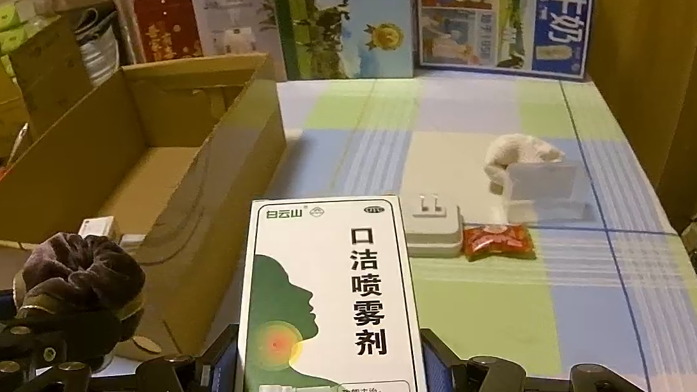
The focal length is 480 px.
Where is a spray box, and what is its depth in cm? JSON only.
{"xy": [332, 379], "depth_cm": 11.5}
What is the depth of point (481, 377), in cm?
9.3
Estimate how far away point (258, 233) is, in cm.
14.6
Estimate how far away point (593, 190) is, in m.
0.475
